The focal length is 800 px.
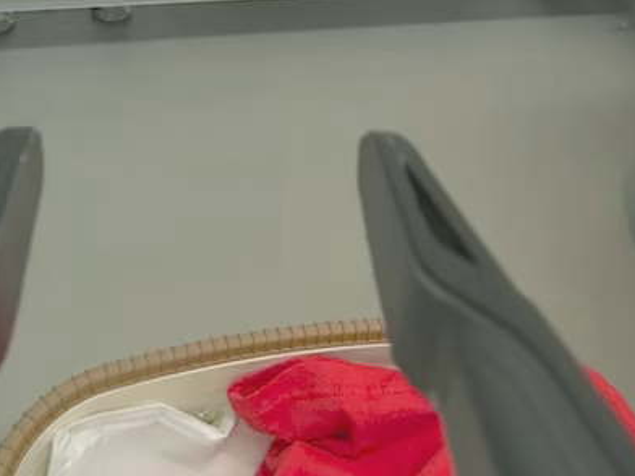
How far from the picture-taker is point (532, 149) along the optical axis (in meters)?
0.730

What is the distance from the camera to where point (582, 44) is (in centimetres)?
83.5

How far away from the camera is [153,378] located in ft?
1.258

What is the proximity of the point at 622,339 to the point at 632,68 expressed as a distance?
323 mm

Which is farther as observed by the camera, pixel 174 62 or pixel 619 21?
pixel 619 21

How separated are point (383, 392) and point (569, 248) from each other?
13.11 inches

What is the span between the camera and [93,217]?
1.935ft

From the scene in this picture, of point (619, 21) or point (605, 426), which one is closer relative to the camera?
point (605, 426)

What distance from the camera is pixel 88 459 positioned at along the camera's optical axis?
37.4 centimetres

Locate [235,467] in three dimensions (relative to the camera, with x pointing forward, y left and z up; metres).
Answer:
(0.429, 0.043, -0.117)

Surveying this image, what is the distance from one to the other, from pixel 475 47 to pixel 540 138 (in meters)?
0.120

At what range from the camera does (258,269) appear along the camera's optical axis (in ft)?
1.964

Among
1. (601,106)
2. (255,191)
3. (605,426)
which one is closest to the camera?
(605,426)

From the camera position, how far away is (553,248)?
0.672 meters

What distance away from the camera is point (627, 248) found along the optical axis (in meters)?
0.690

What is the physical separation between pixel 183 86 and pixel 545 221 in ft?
1.053

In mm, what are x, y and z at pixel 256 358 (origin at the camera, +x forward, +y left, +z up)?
(399, 30, -58)

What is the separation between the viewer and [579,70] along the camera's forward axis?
0.809 m

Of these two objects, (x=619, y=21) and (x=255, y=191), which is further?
(x=619, y=21)

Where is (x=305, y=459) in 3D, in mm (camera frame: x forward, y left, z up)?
(402, 7, -104)

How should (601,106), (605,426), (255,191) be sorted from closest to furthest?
1. (605,426)
2. (255,191)
3. (601,106)

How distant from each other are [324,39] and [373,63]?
5.3cm

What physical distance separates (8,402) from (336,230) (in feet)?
0.898
